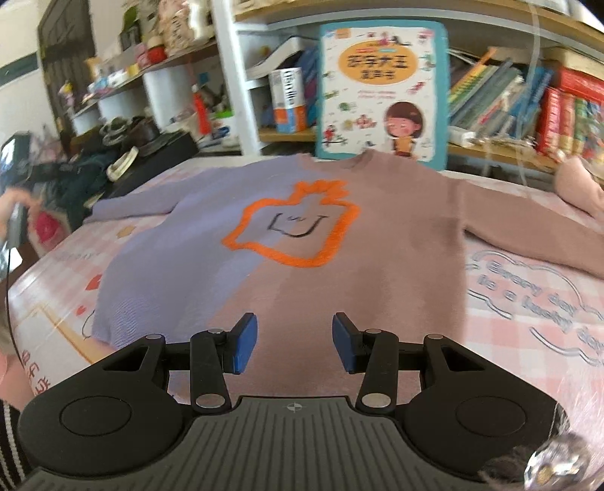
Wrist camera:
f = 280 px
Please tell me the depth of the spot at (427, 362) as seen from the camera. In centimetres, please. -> 7.2 centimetres
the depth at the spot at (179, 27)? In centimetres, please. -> 47.3 centimetres
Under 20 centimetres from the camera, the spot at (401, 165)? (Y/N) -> N
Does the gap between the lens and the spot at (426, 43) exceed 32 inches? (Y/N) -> N
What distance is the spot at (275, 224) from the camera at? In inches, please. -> 13.4 inches
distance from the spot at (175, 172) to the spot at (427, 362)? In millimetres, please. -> 684 millimetres
